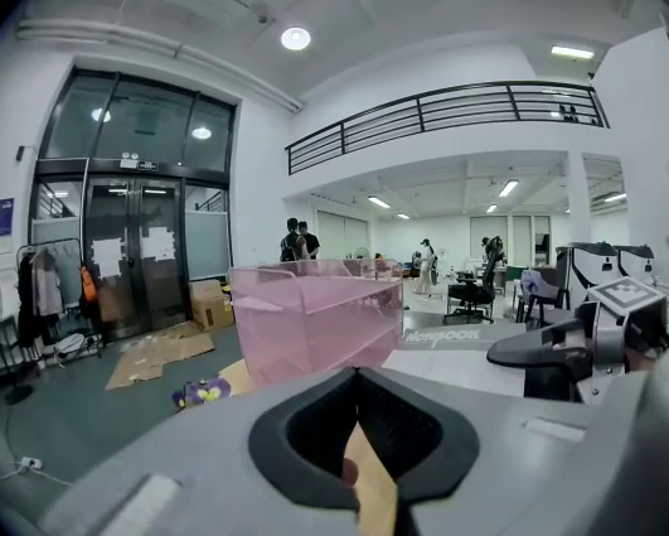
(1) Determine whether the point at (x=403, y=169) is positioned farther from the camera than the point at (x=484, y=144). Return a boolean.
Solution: True
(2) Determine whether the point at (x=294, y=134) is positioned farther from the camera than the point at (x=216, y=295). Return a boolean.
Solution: True
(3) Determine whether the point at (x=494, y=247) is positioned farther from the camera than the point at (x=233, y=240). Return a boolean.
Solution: False
